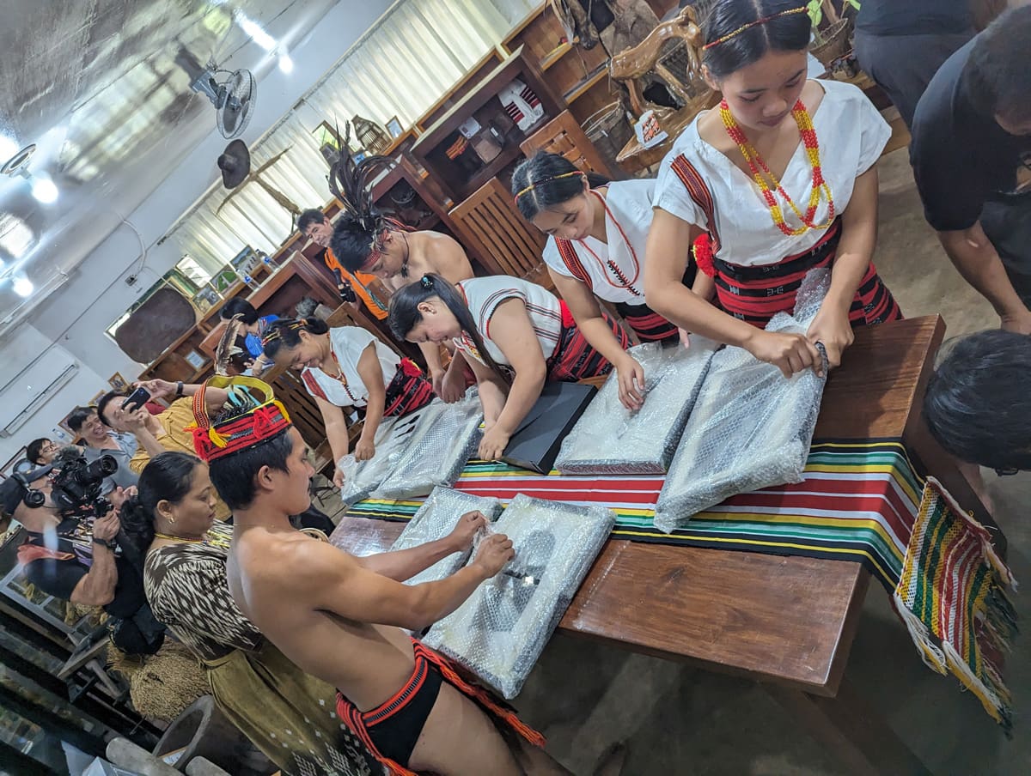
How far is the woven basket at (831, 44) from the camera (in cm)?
207.0
